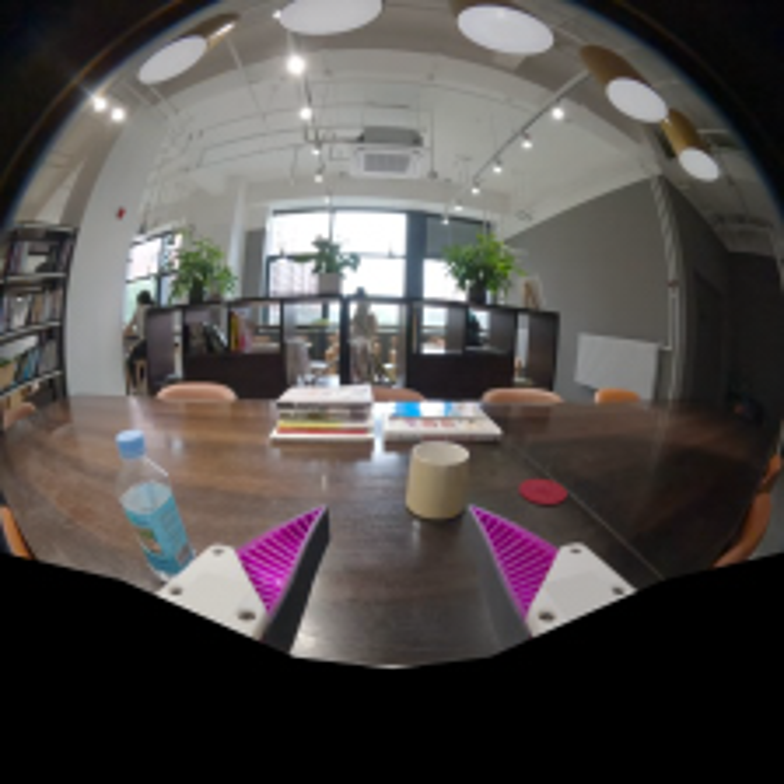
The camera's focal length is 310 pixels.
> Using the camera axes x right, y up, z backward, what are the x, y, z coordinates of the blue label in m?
(-0.222, -0.112, -0.196)
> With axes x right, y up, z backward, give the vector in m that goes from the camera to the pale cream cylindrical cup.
(0.061, -0.118, -0.387)
